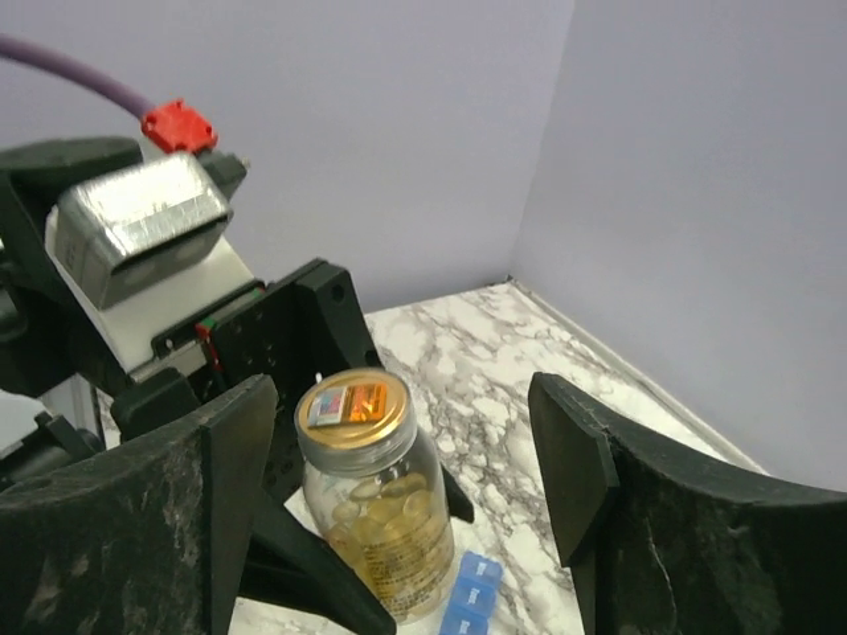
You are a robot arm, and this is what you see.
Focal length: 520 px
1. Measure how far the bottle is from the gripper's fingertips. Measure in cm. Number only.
4.2
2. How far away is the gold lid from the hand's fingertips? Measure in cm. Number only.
2.9
